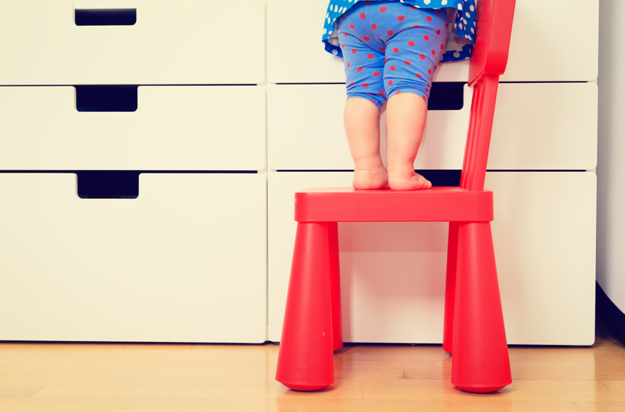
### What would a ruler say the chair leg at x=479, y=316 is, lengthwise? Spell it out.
twenty-four centimetres

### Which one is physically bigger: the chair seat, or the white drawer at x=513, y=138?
the white drawer

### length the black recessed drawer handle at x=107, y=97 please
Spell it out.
thirteen centimetres

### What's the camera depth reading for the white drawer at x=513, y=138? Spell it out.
one hundred two centimetres

